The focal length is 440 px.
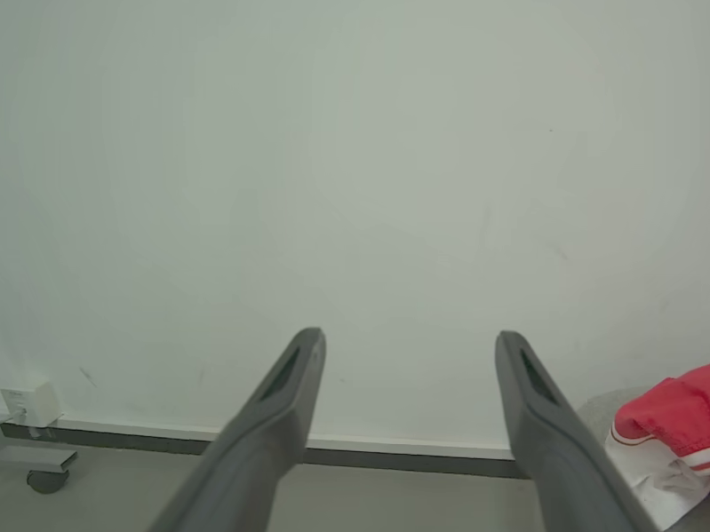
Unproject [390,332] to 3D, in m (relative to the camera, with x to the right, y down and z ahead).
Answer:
(0.057, 0.110, 0.717)

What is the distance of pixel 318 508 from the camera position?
2.411 ft

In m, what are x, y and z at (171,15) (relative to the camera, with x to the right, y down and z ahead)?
(-0.251, -0.345, 0.674)

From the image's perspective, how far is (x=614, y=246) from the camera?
0.579m

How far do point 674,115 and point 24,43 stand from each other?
0.948 metres

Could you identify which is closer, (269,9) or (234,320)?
(269,9)

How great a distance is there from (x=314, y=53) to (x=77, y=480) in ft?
2.943

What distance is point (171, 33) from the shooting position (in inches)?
26.85

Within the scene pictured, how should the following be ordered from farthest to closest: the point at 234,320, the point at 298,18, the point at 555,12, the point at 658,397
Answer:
the point at 234,320 → the point at 298,18 → the point at 555,12 → the point at 658,397

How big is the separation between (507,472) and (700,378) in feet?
1.751

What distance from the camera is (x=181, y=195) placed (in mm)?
752

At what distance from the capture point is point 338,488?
0.773 metres

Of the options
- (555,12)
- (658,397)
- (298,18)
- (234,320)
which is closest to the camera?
(658,397)

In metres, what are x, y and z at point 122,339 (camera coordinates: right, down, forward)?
(-0.438, 0.142, 0.875)

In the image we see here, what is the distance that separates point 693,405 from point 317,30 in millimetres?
610

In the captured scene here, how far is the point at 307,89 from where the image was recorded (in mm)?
647

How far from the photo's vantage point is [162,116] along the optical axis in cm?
72.3

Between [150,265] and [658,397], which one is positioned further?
[150,265]

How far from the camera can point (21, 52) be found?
762mm

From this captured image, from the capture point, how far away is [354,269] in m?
0.703

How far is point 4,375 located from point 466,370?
97.7cm

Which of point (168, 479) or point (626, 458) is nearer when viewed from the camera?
point (626, 458)

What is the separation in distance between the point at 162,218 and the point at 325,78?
1.171 ft
